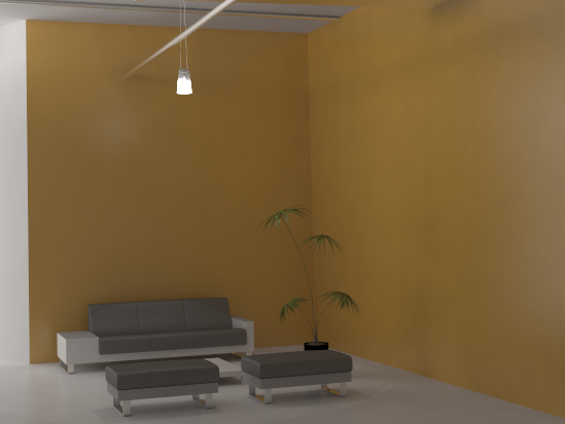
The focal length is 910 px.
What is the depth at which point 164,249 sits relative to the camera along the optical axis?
1242 centimetres

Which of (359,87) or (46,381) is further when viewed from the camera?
(359,87)

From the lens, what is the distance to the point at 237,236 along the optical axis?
42.0ft

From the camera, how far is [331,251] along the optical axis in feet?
41.6

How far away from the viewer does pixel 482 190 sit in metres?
9.33

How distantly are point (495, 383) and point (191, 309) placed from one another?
4417mm

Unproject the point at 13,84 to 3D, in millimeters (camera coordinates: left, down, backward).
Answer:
(3576, -1691, -11916)

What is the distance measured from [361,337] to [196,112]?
379cm

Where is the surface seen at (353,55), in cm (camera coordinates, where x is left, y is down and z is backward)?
(-92, -205, -1191)

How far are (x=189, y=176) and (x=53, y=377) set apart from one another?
3.37m

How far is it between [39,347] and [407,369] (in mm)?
4693

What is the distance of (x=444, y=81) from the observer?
9922 mm

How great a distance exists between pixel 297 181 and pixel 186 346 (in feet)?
10.2

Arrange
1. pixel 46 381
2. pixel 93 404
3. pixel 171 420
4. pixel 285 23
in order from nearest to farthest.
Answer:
pixel 171 420 → pixel 93 404 → pixel 46 381 → pixel 285 23

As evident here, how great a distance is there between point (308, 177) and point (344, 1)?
13.5 ft

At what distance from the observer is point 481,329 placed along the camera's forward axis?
942 centimetres

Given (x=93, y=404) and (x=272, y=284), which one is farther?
(x=272, y=284)

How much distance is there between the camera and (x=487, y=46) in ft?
30.1

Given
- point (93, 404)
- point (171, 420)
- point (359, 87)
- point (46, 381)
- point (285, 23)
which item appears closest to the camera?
point (171, 420)

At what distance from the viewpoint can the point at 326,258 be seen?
42.1 ft

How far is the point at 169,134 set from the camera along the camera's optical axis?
491 inches

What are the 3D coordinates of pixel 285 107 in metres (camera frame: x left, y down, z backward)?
(-0.04, -1.51, -13.12)
